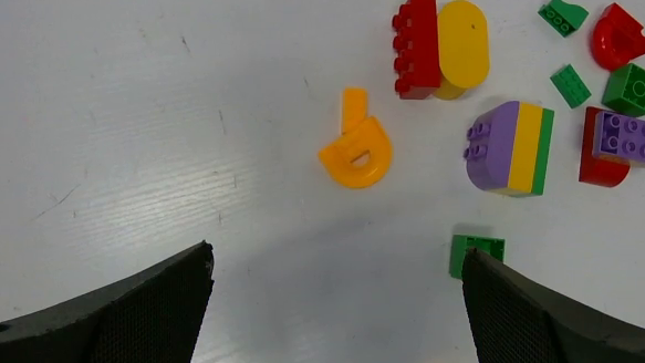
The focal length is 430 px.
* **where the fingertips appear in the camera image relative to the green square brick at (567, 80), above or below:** Below.
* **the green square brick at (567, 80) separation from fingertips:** 29.1 centimetres.
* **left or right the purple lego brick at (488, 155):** Right.
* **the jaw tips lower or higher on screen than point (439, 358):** Higher.
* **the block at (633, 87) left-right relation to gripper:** Right.
